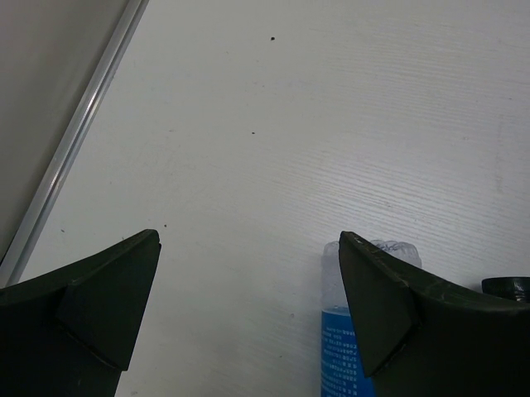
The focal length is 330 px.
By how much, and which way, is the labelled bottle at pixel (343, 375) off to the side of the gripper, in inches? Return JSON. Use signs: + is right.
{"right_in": 2.1}
